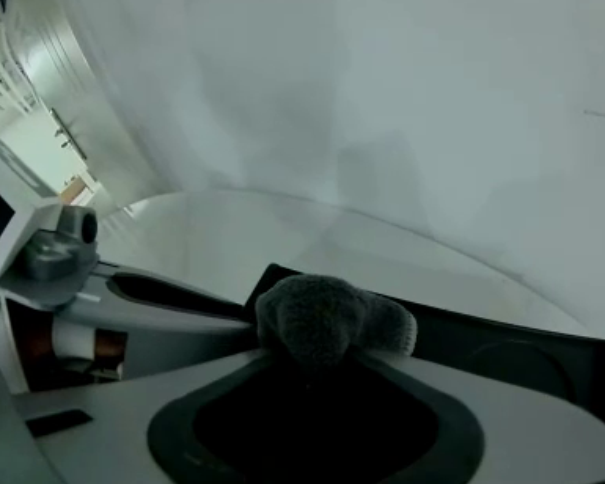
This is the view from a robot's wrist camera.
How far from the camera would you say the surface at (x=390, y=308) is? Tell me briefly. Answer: Looks like 10.9 cm.
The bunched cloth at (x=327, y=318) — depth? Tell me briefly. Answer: It's 9.7 cm away.
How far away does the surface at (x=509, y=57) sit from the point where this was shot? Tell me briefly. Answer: 9.2 cm from the camera.
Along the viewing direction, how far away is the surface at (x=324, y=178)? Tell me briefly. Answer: Roughly 28.5 cm from the viewpoint.
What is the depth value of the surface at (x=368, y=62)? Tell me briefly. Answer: It's 15.5 cm away.
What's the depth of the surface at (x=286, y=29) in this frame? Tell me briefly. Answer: 16.8 cm, roughly.
